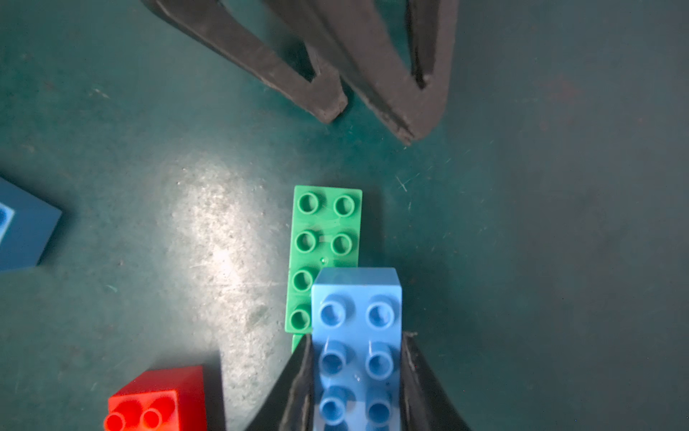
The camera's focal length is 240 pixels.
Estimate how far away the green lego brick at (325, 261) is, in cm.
10.9
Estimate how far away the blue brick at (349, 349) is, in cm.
7.8
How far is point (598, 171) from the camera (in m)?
0.137
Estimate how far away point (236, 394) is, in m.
0.134
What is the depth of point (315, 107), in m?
0.111
